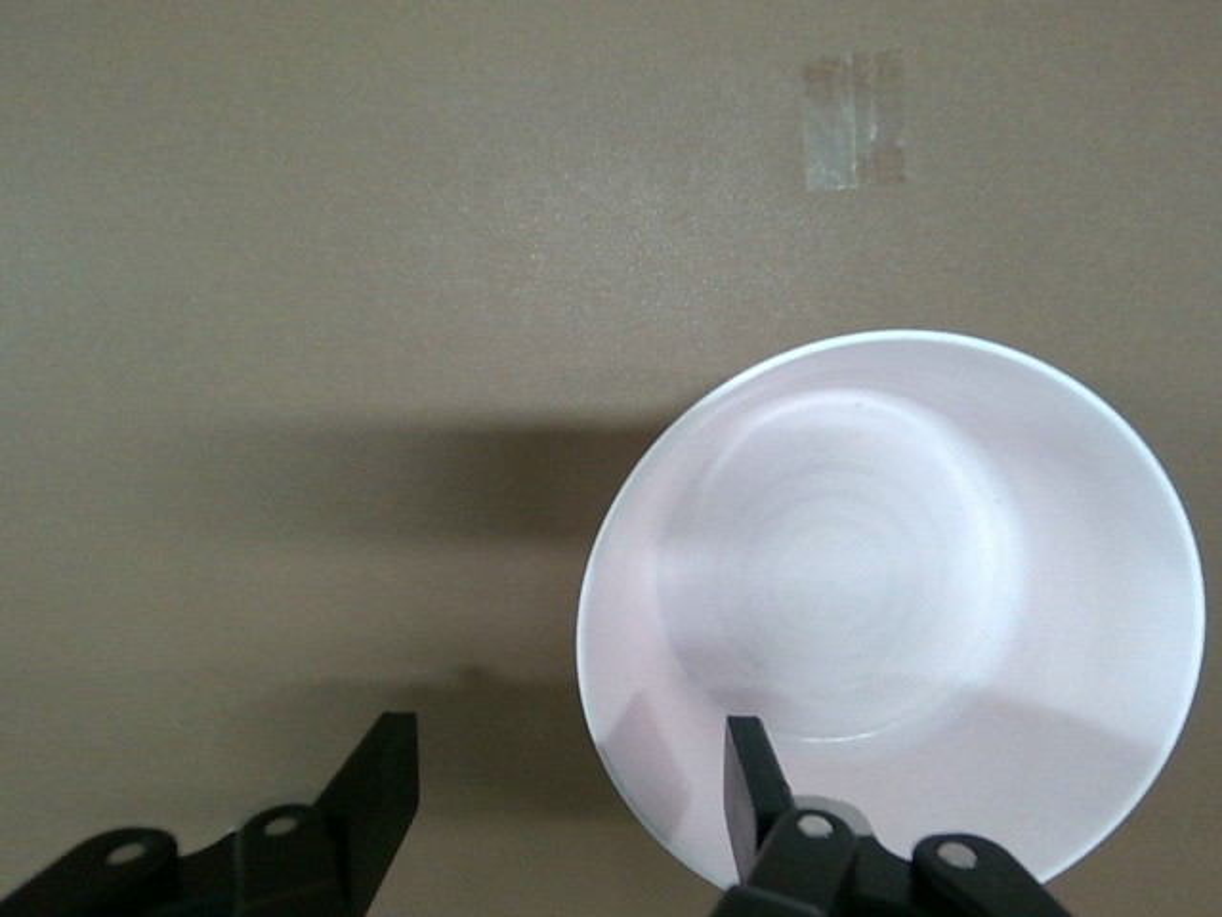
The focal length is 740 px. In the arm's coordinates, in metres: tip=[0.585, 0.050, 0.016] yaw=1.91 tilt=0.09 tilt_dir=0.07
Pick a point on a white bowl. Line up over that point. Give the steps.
White bowl: at (902, 549)
Spot straight below the gripper: (579, 691)
Gap right in the image ≈ 0.081 m
Gap up in the image ≈ 0.037 m
Image right, in the arm's axes = (cos(yaw), sin(yaw)) = (cos(1.91), sin(1.91)) = (-0.333, 0.943)
Image up, in the arm's axes = (-sin(yaw), cos(yaw)) = (-0.943, -0.333)
Move = gap right × image right + gap up × image up = 0.081 × (-0.333, 0.943) + 0.037 × (-0.943, -0.333) = (-0.062, 0.064) m
Goal = tip + move = (0.585, 0.050) + (-0.062, 0.064) = (0.523, 0.114) m
Length of the move = √((-0.062)² + 0.064²) = 0.089 m
Lined up to begin with (within 0.02 m)? 0.089 ≥ 0.02, so no
